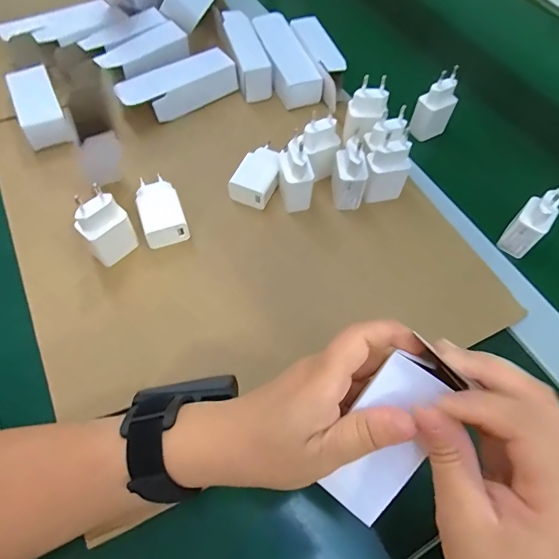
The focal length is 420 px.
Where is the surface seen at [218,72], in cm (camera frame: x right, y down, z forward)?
(-7.0, -23.6, 48.0)

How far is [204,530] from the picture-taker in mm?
296

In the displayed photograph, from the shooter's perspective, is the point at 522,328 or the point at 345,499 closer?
the point at 345,499

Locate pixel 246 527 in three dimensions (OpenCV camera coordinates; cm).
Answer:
(-2.4, 17.6, 29.8)

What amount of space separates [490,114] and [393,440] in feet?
2.420

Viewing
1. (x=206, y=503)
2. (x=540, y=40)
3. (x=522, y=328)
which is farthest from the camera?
(x=540, y=40)

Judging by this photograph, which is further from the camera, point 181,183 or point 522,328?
point 181,183

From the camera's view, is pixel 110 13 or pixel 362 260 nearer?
pixel 362 260

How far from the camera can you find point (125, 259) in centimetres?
39.2

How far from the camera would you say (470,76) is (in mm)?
738

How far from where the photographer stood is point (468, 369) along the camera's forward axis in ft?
0.643

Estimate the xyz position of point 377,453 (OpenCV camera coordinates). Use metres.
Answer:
(0.052, 0.092, 0.222)

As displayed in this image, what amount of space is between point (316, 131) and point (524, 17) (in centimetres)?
56.4

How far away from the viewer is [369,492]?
0.738ft

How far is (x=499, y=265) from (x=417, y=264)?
3.29 inches

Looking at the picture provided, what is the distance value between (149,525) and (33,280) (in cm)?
23.1

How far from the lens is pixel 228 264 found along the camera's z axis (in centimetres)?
39.8

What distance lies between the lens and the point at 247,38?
1.601 ft

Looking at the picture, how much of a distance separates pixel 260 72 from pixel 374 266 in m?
0.261

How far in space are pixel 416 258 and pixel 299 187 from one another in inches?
5.39

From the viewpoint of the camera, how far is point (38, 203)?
0.418 meters

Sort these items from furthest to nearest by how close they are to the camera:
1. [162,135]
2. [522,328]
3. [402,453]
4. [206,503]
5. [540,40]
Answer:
[540,40], [162,135], [522,328], [206,503], [402,453]

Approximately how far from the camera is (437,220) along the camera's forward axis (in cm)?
39.9
